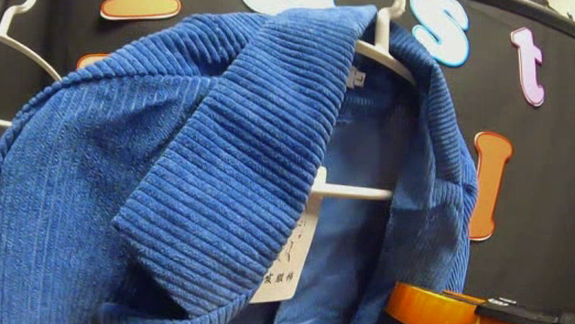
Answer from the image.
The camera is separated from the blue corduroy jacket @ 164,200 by 105 mm.
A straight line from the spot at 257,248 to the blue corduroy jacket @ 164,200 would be 36 mm long.
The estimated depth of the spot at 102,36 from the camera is 602 mm.
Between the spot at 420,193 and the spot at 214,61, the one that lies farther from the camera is the spot at 420,193.
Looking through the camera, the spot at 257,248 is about 115 mm away.
